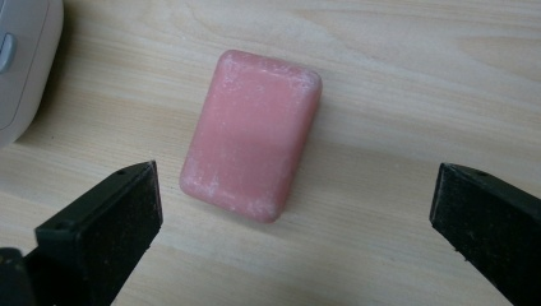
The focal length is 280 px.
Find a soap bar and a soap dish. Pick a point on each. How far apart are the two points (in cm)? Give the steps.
Soap bar: pixel (251, 134), depth: about 12.9 cm
Soap dish: pixel (26, 56), depth: about 14.2 cm
Offset in the image plane: about 12.4 cm
Depth offset = 14.2 - 12.9 = 1.3 cm
Straight-line distance = sqrt(offset in the image plane^2 + depth offset^2) = sqrt(12.4^2 + 1.3^2) = 12.5 cm
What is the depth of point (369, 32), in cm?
15.2
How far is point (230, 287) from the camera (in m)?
0.16
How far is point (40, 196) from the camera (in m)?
0.18
